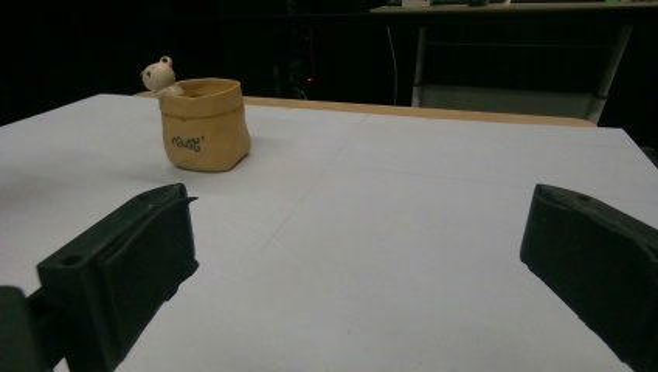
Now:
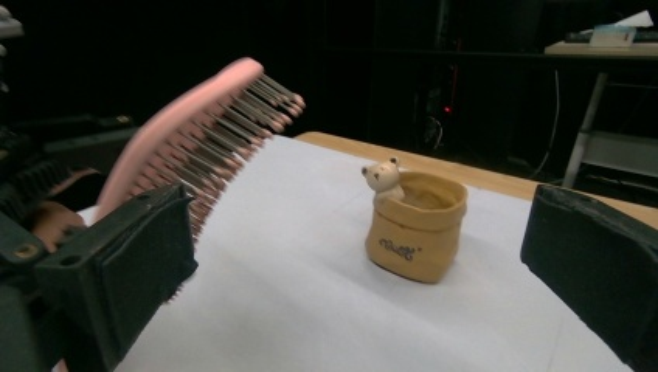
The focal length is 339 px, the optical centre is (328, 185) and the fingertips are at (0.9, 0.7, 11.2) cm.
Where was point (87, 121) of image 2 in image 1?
out of view
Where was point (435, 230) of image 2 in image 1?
[210, 115]
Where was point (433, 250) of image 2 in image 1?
[215, 136]
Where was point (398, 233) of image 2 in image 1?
[182, 127]
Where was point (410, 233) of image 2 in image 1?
[191, 123]
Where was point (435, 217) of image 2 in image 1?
[206, 102]
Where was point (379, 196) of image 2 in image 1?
[158, 95]
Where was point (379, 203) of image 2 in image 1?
[161, 104]
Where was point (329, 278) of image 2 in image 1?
[130, 184]
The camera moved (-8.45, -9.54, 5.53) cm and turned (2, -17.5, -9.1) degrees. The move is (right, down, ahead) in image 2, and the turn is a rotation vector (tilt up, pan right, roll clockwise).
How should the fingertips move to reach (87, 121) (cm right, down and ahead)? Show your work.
Same point in image 1: out of view, so can't triangulate
Depth by eye: about 17.5 cm
Right of the camera: about -12.6 cm
Down from the camera: about -3.4 cm
From the fingertips = (right, down, depth) - fingertips = (-12.6, -3.4, 17.5) - (0.9, 0.7, 11.2) = (-13.5, -4.1, 6.3) cm
Between the fingers? no
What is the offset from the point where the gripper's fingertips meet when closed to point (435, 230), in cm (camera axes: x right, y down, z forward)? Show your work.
Same point in image 1: (210, 115)
Lens distortion: small
Corrected for the turn = (210, 115) rotated by (-2, 17.5, 9.1) degrees = (329, 122)
Parallax in y = 122 - 230 = -108 px
Pixels from centre = 122 - 185 = -63 px
Depth = (focal length * move down - pixels from centre * move ahead) / parallax = (339 * (-9.54) - (-63) * 5.53) / (-108) = (-3234.06 - (-348.39)) / (-108) = -2885.67 / (-108) = 26.7 cm
Right of the camera = (x - centre x) * depth / focal length = (435 - 328) * 26.7 / 339 = 8.4 cm
Down from the camera = (y - centre y) * depth / focal length = (230 - 185) * 26.7 / 339 = 3.5 cm
From the fingertips = (right, down, depth) - fingertips = (8.4, 3.5, 26.7) - (0.9, 0.7, 11.2) = (7.5, 2.8, 15.5) cm
Between the fingers? no
